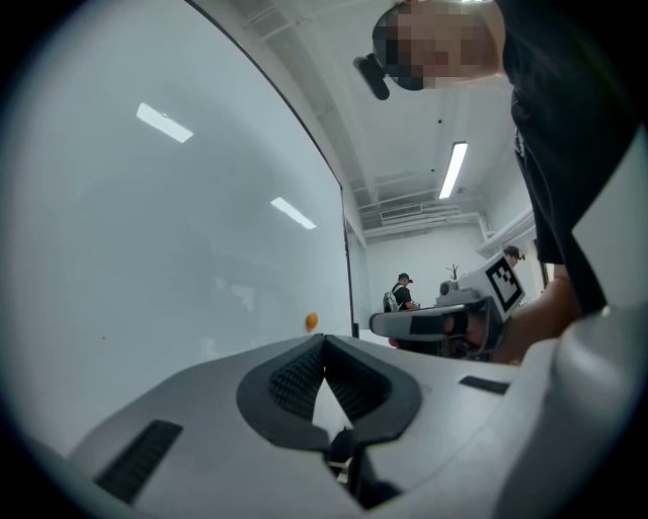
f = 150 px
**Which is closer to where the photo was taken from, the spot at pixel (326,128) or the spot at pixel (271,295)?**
the spot at pixel (271,295)

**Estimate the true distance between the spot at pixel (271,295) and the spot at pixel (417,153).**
3.08 m

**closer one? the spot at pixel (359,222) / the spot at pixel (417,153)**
the spot at pixel (417,153)

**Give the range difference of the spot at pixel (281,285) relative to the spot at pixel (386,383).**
0.18 m

